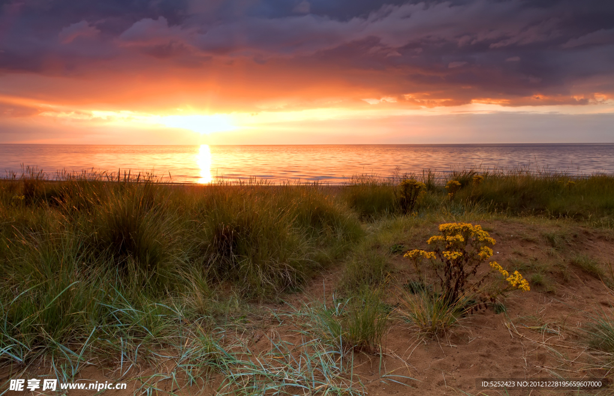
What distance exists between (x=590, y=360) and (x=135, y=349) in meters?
3.27

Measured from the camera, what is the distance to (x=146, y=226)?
3674 mm

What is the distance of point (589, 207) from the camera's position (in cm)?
756

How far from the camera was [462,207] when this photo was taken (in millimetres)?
7547

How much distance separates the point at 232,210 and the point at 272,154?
5604cm

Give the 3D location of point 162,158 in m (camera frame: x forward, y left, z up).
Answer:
(44.84, 18.90, 5.22)

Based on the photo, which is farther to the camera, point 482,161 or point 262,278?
point 482,161

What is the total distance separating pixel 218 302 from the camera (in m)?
3.42

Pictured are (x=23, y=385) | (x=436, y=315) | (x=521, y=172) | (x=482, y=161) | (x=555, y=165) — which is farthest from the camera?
(x=482, y=161)

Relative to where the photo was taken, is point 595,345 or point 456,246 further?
point 456,246

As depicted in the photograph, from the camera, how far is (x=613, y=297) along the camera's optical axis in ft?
11.1

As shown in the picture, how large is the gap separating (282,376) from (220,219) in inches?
97.4

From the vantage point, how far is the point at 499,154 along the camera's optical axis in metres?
59.1

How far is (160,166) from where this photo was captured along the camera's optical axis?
28359 mm

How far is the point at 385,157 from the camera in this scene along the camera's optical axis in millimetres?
44719

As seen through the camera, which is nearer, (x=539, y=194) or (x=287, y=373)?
(x=287, y=373)

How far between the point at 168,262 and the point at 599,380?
371 cm

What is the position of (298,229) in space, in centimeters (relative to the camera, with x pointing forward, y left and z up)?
(522, 12, -48)

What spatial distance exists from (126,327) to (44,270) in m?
0.98

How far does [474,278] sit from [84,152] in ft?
246

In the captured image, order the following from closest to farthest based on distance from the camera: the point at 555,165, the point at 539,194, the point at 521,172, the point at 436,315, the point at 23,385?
the point at 23,385 → the point at 436,315 → the point at 539,194 → the point at 521,172 → the point at 555,165

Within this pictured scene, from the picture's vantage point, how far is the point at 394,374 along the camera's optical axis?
2.35 metres

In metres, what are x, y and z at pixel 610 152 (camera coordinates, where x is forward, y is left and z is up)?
(66.56, -58.95, 8.92)
